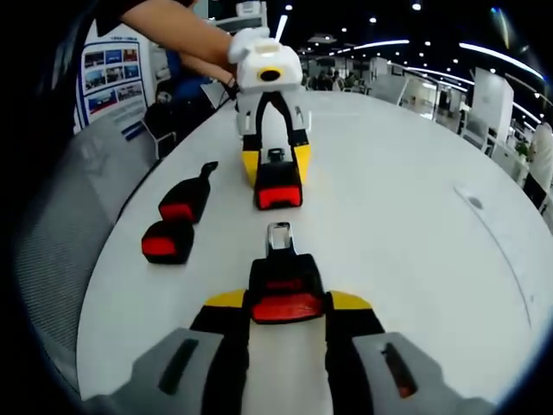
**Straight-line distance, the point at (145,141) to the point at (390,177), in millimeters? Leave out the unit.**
2102

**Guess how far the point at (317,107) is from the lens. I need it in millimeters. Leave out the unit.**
654

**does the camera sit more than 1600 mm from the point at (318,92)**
No

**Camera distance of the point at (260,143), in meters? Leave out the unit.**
0.219

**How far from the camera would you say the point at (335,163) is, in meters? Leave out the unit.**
0.276

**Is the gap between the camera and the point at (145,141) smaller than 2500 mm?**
Yes

